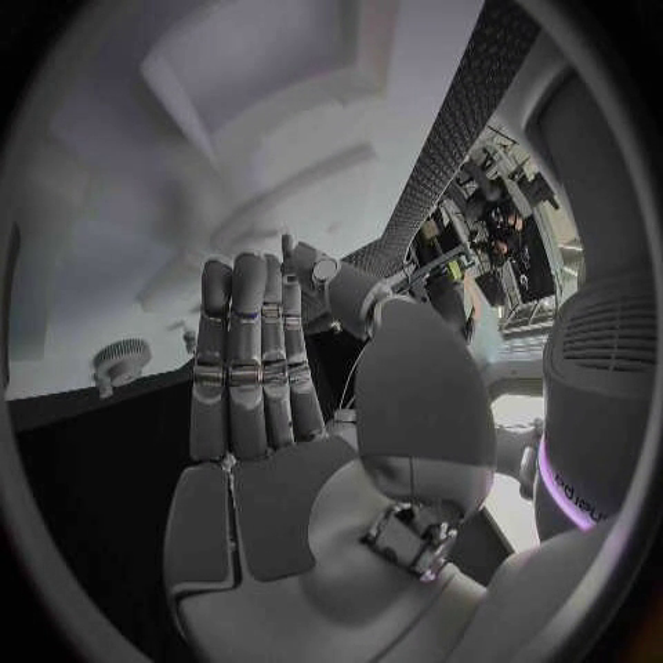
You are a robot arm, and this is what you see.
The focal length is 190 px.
is the camera less than 4.6 inches away from the spot at pixel (173, 213) Yes.
Checking: how far is the spot at pixel (310, 134) from the spot at pixel (180, 336)? A rough figure will do. 8 inches.
camera to the spot at pixel (479, 343) distance pls
A rough figure will do. 104 inches.
What's the distance to the spot at pixel (286, 207) from the camera position? A rough figure will do. 4 inches.
camera to the spot at pixel (310, 134) distance pls
A rough figure will do. 3 inches.
In three-dimensional space, how far apart are the spot at pixel (286, 207) and the spot at pixel (423, 170)? A rough figure will do. 6 inches.
how far away is the spot at pixel (278, 147) from the camera in this shot
A rough figure will do. 3 inches.
How far does the camera sit from the spot at pixel (423, 170)? A rough figure will do. 6 inches.
